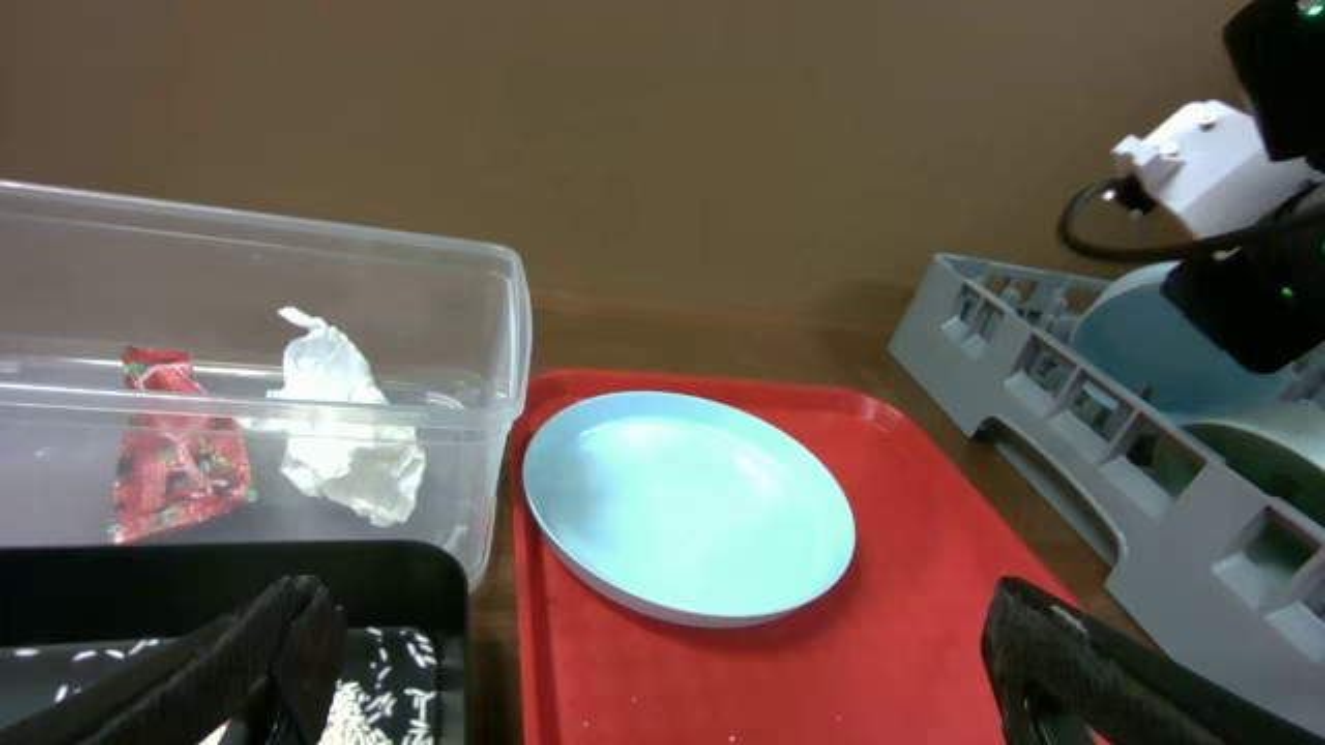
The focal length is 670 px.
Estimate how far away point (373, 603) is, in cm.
27.6
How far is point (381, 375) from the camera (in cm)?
42.8
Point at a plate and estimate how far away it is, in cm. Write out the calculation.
Pixel: (692, 510)
Edge pixels: (527, 457), (847, 563)
Size in pixels = sqrt((847 - 527)^2 + (563 - 457)^2) = 337 px
Actual size: about 18.1 cm
Distance = focal length * actual size / size in pixels = 670 * 18.1 / 337 = 36.0 cm
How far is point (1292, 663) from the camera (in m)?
0.323
